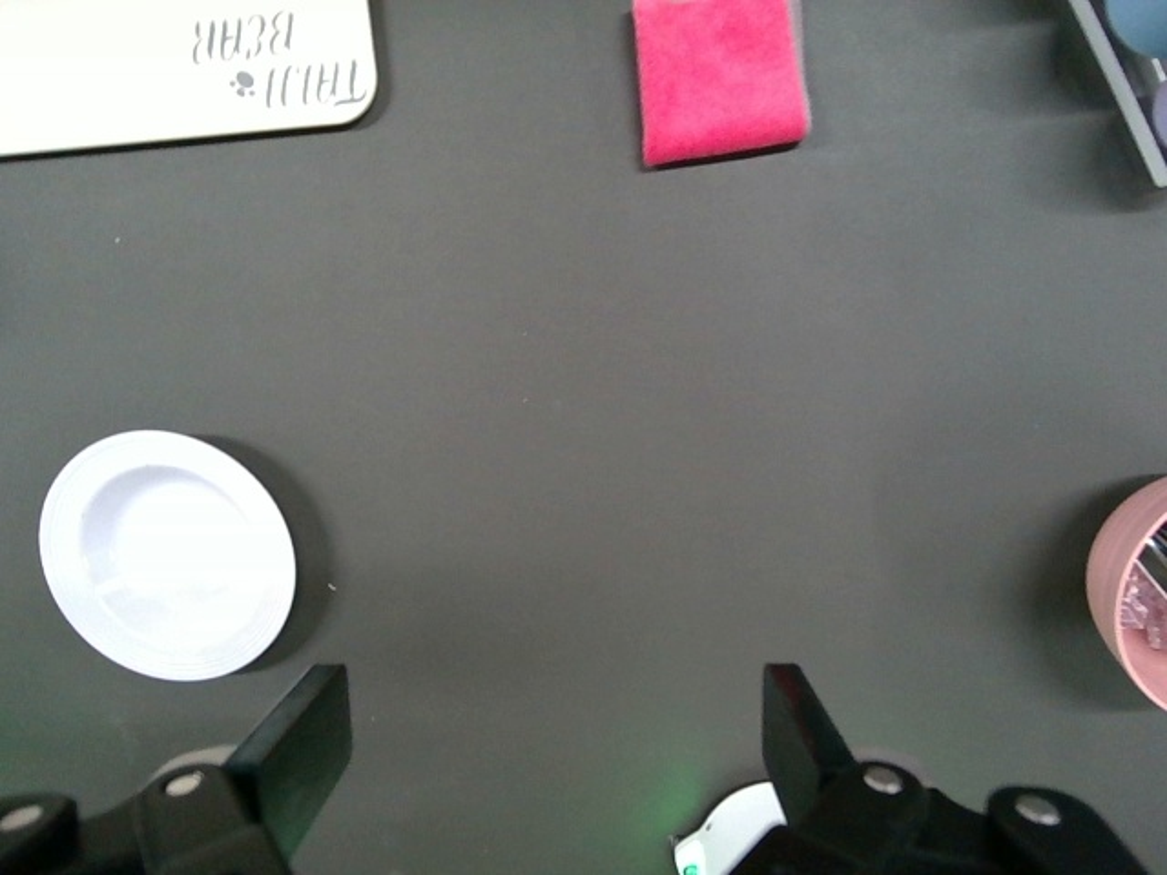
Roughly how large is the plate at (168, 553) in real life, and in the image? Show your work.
True size ≈ 22.2 cm
Edges: (71, 460), (262, 651)
Size in the image = √((262 - 71)² + (651 - 460)²) = 270 px
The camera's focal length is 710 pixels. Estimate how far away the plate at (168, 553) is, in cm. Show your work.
Depth = focal length × true size / size in the image = 710 × 22.2 / 270 = 58.4 cm
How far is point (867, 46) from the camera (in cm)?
51.1
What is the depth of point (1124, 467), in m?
0.558
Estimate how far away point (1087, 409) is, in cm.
55.2
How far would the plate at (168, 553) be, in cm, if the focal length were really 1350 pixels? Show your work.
Depth = focal length × true size / size in the image = 1350 × 22.2 / 270 = 111.0 cm
